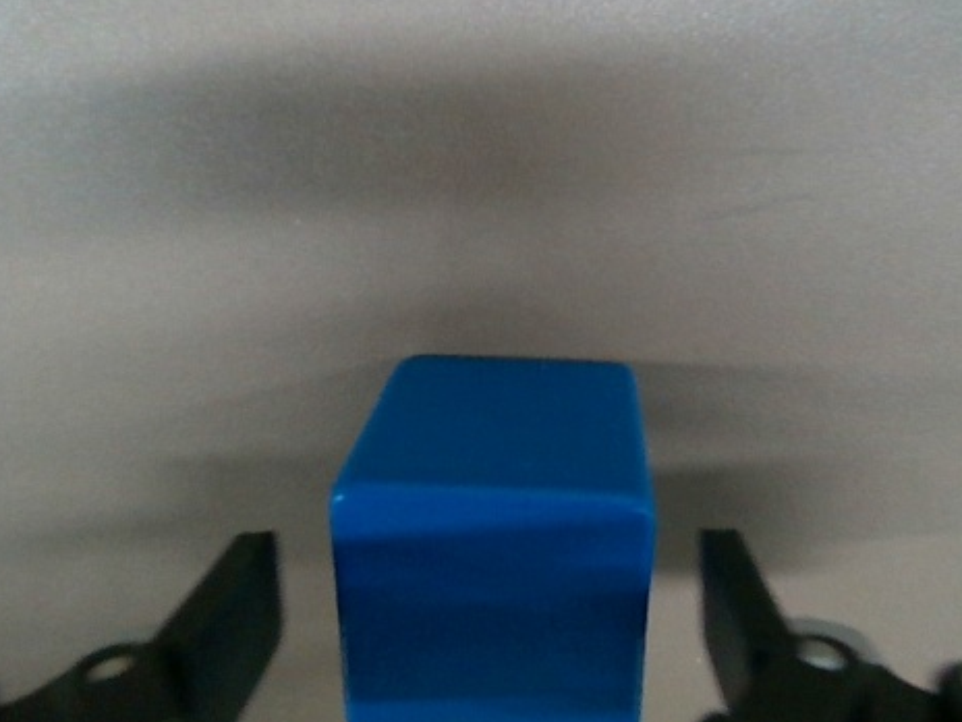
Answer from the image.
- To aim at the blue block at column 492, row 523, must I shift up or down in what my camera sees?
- up
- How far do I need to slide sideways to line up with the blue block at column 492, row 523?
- right by 0.003m
